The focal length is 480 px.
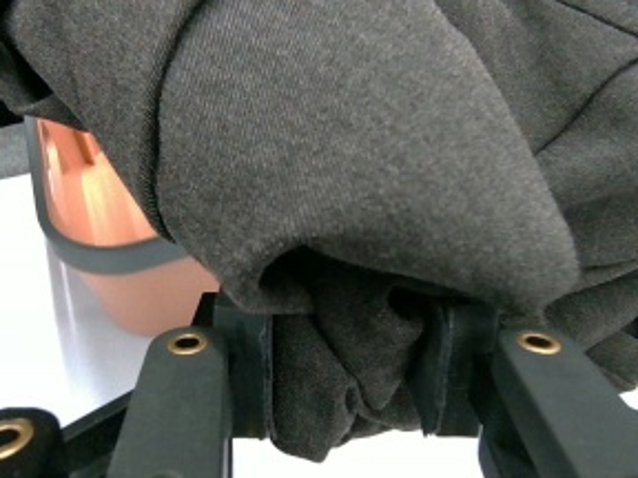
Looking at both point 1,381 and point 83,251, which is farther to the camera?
point 1,381

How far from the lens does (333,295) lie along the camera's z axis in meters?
0.081

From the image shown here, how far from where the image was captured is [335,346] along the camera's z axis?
0.083 meters

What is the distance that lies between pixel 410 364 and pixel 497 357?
1.8 cm

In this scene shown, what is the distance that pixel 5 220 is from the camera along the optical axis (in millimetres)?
321

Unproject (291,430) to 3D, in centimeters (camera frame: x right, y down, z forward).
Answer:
(-0.5, 3.5, 8.7)

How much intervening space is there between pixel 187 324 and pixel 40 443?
0.215 m

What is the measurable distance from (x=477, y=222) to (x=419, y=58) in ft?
0.075

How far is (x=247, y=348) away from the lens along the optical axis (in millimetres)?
79

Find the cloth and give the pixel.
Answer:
(379,136)

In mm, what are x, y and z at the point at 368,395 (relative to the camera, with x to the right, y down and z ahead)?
(9, 28, 86)

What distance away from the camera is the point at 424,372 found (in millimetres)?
85

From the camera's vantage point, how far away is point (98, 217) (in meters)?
0.319

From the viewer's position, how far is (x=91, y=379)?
25.1cm

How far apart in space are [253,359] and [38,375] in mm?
228

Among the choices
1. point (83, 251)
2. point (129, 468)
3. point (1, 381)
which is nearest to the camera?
point (129, 468)

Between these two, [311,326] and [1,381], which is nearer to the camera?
[311,326]

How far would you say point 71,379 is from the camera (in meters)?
0.251
